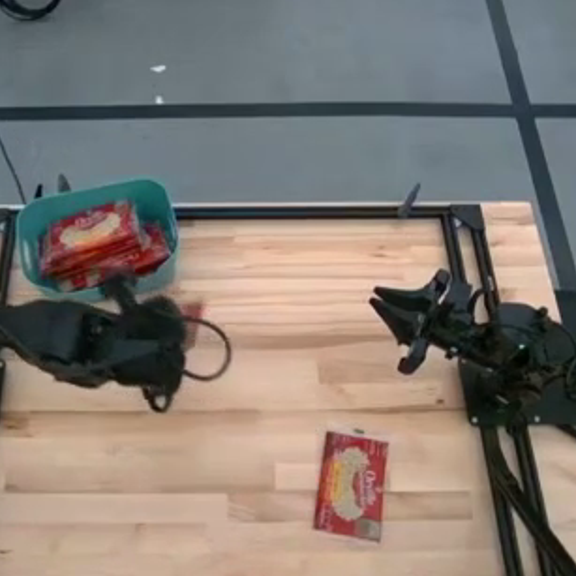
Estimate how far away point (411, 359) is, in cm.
81.8
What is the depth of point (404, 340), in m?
0.867
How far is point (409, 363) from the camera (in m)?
0.825
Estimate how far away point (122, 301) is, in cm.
78.0
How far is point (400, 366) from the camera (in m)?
0.839
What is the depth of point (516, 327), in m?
0.775
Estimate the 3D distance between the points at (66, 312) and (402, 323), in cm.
49.1
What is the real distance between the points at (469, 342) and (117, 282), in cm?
50.0
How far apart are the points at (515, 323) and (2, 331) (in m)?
0.630
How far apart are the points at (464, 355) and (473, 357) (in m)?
0.013
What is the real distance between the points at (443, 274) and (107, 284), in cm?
49.9
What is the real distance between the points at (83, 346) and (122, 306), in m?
0.149
